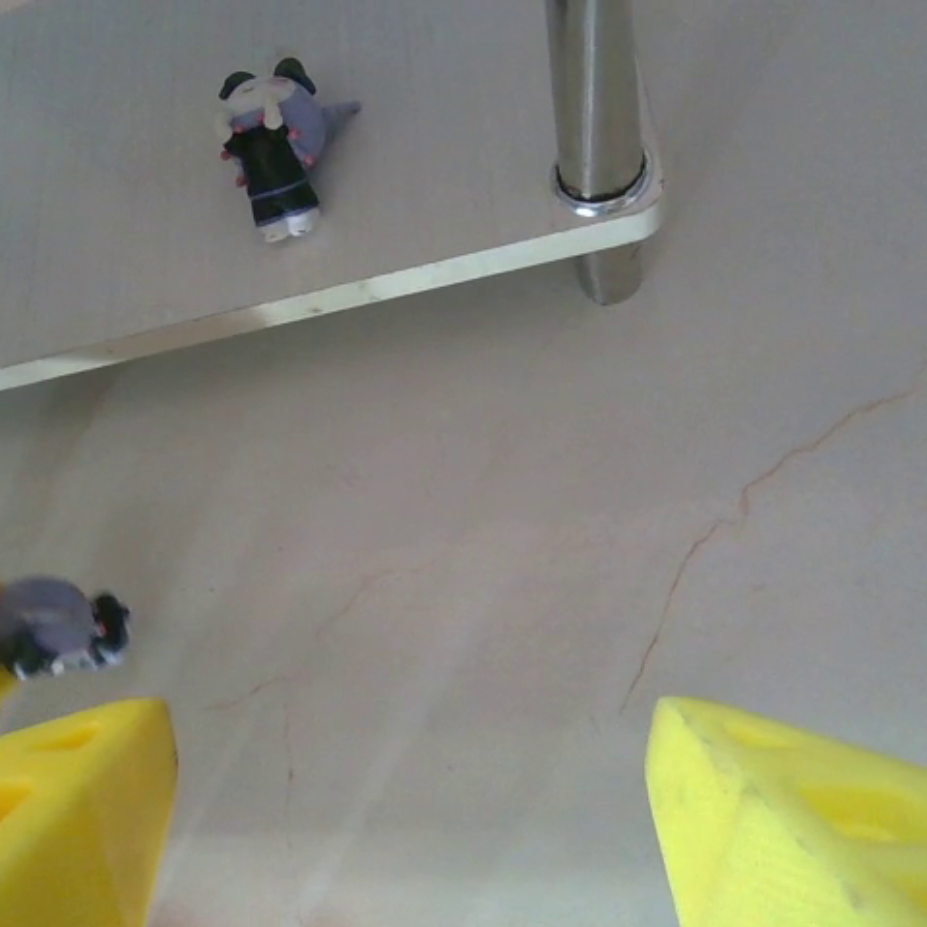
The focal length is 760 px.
> After a horizontal flip of this photo, the gripper would be on which side of the dark figurine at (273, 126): left or right?
left
> Suppose a check flags an error unless the dark figurine sits right of the gripper from the camera's view. Would the check pass?
no
